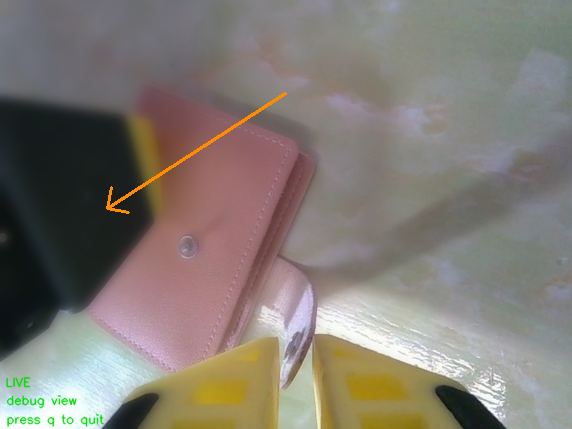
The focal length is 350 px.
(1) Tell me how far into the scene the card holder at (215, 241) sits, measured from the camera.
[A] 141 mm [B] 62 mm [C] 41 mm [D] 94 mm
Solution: A
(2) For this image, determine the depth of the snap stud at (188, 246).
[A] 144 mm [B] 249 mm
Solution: A
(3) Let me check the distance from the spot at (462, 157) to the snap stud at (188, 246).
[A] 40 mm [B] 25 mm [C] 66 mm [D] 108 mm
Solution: D
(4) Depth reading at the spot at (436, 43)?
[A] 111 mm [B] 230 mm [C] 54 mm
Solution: A
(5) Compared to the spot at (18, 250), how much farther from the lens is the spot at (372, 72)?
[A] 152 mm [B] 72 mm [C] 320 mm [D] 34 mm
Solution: D
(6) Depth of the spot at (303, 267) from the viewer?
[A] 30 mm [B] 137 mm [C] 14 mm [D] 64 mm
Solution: B
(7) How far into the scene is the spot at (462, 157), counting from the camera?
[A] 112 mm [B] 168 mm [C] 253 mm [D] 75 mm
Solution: A
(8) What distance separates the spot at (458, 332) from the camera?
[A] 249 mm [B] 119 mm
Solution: B
